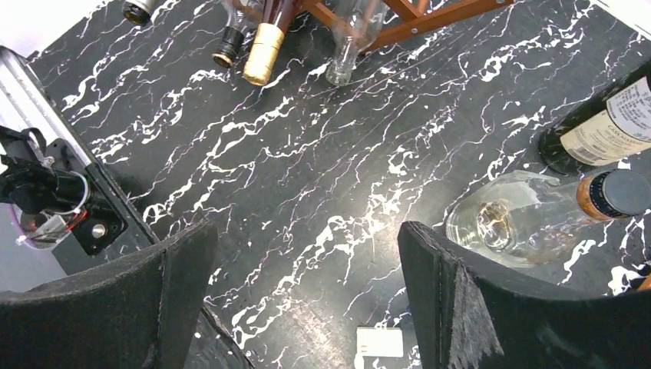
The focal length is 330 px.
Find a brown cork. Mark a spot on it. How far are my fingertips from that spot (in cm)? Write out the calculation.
Where the fingertips would meet: pixel (308, 227), depth ≈ 14.9 cm
Brown cork: pixel (589, 207), depth ≈ 20.2 cm
Forward = object depth - fingertip depth = 20.2 - 14.9 = 5.3 cm
Right of the fingertips ≈ 16.9 cm
Down from the fingertips ≈ -0.5 cm
Total distance = √(forward² + right² + down²) = √(5.3² + 16.9² + (-0.5)²) = 17.7 cm
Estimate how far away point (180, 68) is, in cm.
53.7
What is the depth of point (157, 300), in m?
0.094
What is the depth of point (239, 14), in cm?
44.6
